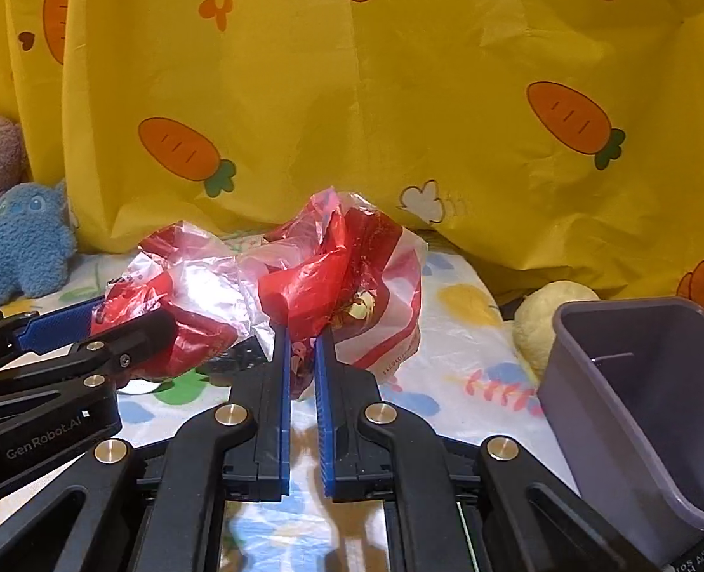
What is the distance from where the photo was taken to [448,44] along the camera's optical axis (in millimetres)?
416

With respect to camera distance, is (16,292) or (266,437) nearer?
(266,437)

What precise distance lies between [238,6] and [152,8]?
154 mm

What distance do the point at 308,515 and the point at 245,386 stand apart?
194 mm

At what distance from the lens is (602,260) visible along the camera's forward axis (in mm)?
535

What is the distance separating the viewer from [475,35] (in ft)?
1.377

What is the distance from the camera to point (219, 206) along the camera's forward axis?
1.871ft

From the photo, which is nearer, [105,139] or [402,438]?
[402,438]

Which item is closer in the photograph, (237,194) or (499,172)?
(499,172)

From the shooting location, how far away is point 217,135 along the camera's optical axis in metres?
0.511

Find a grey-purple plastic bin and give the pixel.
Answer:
[673, 413]

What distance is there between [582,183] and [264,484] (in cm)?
58.3

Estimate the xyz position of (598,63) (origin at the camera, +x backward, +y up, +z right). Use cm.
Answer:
(-38.8, 28.1, 34.7)

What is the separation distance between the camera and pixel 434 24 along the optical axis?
1.311ft

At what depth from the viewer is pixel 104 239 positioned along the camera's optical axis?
49.5 cm

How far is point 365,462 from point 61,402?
8.4 cm

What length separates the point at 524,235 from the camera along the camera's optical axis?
53.1cm

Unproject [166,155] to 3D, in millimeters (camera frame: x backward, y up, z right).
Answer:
(-520, 195, -279)
